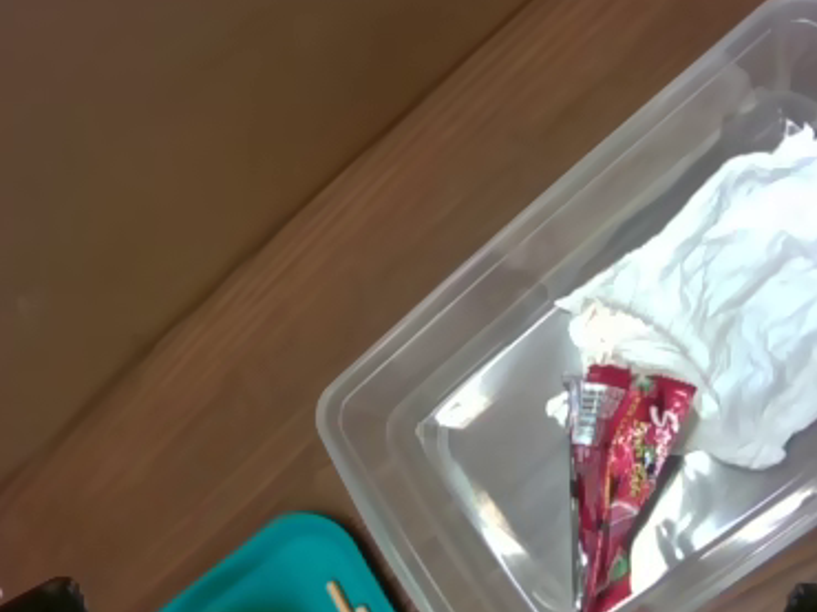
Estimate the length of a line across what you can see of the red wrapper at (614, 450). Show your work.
Physical span ≈ 11.0 cm
Endpoints: (574, 576), (638, 376)
Apparent span = sqrt((638 - 574)^2 + (576 - 376)^2) = 210 px
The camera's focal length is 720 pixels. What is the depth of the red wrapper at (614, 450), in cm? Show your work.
Distance = focal length * physical span / apparent span = 720 * 11.0 / 210 = 37.7 cm
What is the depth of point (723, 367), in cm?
37.4
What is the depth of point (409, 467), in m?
0.46
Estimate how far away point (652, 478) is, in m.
0.36
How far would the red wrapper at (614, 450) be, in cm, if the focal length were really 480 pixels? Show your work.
Distance = focal length * physical span / apparent span = 480 * 11.0 / 210 = 25.1 cm
